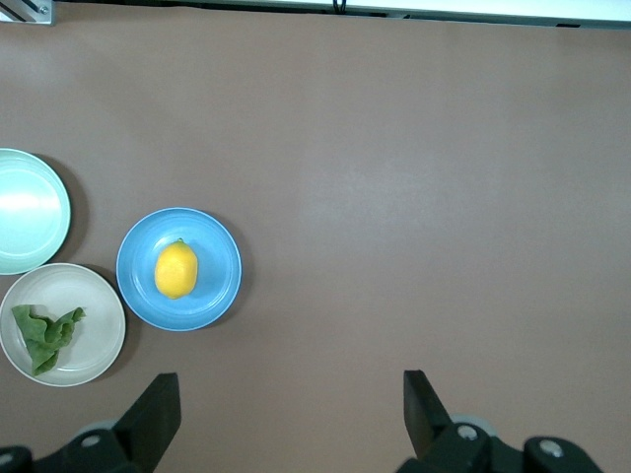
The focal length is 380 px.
Camera distance of the blue plate at (217, 296)? Answer in inches. Round it. Write numbers in words. -> twenty-four inches
Please determine how far apart the blue plate at (217, 296) and the beige plate at (95, 335) are. Answer in inches. Round it. Write numbers in words. -> eight inches
Quick one: is the lemon under 5 inches wide? -> yes
Give an estimate of the distance between the lettuce at (44, 333) and the lemon at (176, 269). Answer in inches. Round it. Write numbers in words. -> ten inches
